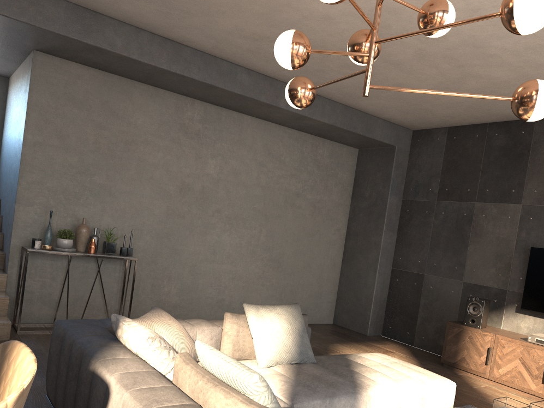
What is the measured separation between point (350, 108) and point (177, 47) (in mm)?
2456

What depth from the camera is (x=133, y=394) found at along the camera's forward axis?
6.37 ft

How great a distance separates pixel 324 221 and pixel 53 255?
380 centimetres

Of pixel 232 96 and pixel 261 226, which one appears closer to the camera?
pixel 232 96

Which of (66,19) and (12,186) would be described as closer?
(66,19)

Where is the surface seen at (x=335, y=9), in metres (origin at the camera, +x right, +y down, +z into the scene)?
(0.48, -1.47, 3.82)

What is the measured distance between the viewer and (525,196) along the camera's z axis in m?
5.68

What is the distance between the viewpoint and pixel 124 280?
5.43 meters

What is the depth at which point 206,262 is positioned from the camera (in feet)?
20.0

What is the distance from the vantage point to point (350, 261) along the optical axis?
7.35 m

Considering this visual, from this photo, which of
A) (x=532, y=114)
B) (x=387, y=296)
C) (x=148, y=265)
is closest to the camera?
(x=532, y=114)

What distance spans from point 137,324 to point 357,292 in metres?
5.02

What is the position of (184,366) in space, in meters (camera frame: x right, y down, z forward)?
(-0.40, 0.74, 2.14)

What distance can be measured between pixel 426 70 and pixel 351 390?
3157mm

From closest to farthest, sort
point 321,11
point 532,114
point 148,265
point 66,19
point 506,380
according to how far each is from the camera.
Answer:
1. point 532,114
2. point 321,11
3. point 66,19
4. point 506,380
5. point 148,265

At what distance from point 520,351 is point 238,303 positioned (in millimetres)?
3393

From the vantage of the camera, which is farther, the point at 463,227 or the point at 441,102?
the point at 463,227

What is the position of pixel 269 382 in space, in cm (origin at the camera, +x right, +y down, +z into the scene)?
(-2, 117, 306)

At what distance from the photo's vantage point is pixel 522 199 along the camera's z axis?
18.7ft

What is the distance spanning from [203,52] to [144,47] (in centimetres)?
64

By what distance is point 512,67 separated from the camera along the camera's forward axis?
442 cm

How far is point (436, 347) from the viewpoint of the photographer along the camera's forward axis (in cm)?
625

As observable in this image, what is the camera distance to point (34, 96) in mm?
4907
